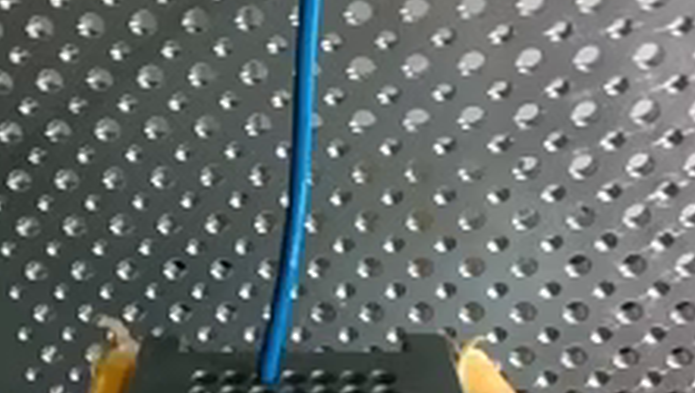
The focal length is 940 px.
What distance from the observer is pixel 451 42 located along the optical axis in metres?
0.348

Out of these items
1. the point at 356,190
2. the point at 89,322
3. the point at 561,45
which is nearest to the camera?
the point at 561,45

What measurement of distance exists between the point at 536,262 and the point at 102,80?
182 millimetres

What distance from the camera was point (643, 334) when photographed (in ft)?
1.252

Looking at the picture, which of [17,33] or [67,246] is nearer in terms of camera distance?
[17,33]

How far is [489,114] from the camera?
355mm

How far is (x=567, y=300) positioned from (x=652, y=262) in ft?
0.112

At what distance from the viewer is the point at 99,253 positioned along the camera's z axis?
384 millimetres

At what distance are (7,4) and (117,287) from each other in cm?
12.0

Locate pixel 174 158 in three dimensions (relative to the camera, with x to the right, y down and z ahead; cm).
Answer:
(-6.8, -1.5, 36.8)

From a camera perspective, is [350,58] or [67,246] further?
[67,246]

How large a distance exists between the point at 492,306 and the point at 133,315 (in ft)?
0.488

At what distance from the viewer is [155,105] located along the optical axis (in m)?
0.361

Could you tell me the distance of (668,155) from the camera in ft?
1.169

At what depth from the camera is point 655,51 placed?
0.347 metres

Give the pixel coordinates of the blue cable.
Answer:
(300,117)

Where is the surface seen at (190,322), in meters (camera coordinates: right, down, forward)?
(-0.066, 0.053, 0.392)

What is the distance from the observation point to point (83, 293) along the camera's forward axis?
391 millimetres
